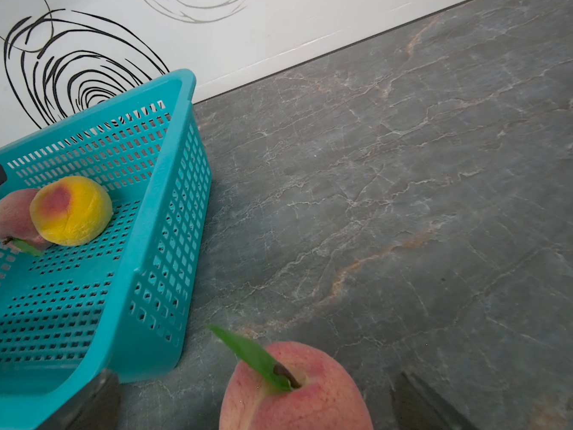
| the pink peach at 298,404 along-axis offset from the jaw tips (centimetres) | 0.9 |
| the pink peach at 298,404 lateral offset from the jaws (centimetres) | right 1.7 |
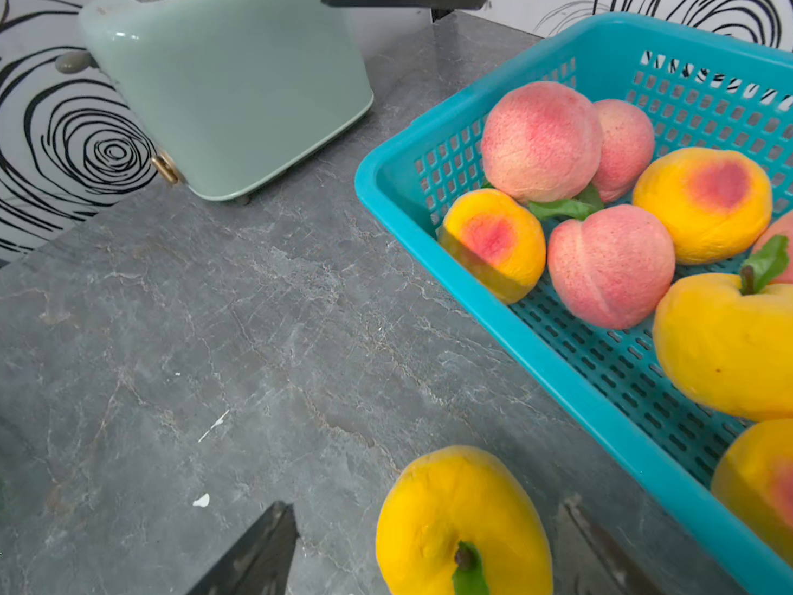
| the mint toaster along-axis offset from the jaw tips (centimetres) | 29.5 |
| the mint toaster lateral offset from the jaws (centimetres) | left 17.3 |
